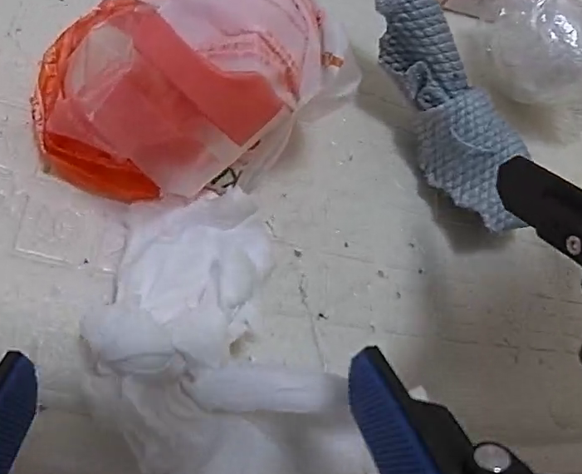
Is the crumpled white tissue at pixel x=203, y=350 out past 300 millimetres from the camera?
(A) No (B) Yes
(A)
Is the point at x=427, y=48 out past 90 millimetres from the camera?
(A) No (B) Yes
(B)
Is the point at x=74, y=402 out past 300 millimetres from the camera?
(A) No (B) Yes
(A)
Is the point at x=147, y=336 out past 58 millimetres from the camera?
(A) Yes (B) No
(A)
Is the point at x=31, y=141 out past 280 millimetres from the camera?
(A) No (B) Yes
(A)
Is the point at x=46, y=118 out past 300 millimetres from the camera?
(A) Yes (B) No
(B)
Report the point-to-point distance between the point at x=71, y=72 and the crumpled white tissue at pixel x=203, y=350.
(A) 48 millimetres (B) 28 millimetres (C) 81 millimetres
(C)
